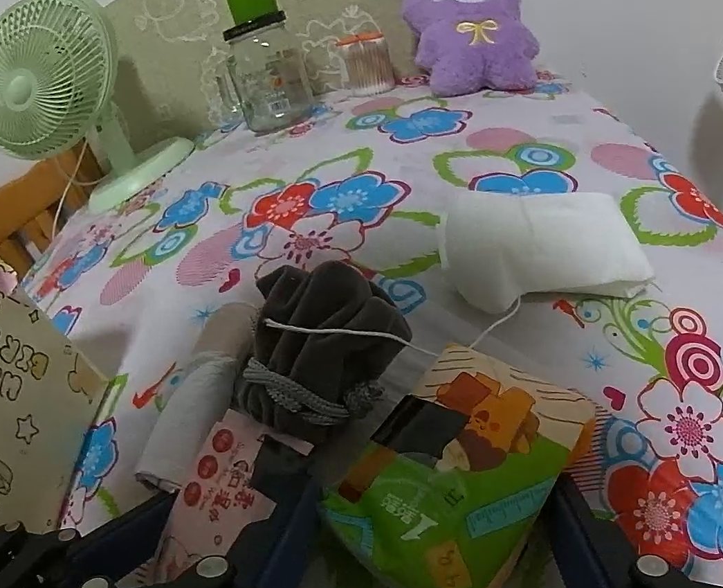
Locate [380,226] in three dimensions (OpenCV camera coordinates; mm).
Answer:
(10, -39, 243)

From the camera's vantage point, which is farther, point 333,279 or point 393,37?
point 393,37

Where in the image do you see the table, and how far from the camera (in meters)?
(712,384), 0.116 meters

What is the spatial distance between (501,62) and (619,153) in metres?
0.20

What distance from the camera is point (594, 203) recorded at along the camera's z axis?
0.588 ft

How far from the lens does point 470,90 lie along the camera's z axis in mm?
421

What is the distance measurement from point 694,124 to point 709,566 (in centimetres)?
73.8

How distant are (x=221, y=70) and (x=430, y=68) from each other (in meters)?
0.32

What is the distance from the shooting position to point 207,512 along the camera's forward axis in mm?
118

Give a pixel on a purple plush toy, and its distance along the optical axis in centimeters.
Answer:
[470,24], 38.8 centimeters

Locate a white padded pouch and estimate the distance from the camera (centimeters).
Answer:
[540, 253], 15.6 centimeters

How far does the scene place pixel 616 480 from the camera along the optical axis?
0.343 ft

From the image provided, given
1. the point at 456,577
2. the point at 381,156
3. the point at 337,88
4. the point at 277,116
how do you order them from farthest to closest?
1. the point at 337,88
2. the point at 277,116
3. the point at 381,156
4. the point at 456,577

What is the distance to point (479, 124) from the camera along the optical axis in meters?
0.34

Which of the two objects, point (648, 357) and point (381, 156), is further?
point (381, 156)

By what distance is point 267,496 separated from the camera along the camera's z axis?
11.6 centimetres

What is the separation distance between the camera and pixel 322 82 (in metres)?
0.56

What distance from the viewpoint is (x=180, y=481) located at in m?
0.13

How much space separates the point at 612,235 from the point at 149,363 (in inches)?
9.33

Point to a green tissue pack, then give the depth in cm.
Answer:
[470, 488], 9.6 cm

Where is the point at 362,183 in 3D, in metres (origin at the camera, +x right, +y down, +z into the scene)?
(-0.001, -0.078, 0.294)
